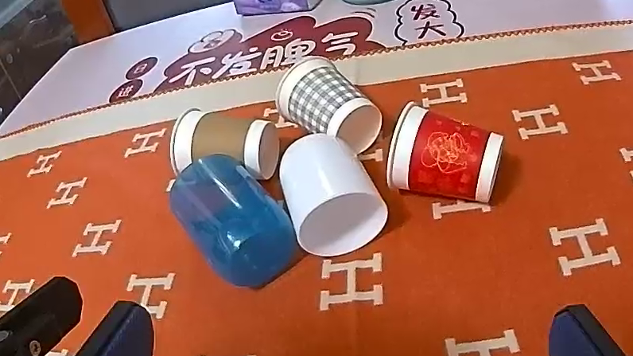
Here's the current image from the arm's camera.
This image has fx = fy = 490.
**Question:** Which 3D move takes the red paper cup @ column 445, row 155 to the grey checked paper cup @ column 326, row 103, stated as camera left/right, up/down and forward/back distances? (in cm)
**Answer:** left by 9.1, up by 4.8, forward by 7.3

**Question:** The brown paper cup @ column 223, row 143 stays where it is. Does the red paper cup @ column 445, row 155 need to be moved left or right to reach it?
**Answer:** left

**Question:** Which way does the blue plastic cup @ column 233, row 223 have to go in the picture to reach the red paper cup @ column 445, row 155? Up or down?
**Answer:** up

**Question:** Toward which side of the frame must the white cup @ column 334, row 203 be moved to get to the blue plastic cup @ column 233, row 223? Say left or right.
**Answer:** left

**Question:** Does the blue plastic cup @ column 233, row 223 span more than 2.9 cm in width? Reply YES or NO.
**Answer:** YES

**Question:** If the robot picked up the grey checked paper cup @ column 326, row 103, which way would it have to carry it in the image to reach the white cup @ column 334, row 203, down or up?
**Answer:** down

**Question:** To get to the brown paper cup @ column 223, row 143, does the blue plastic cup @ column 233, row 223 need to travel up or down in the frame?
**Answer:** up

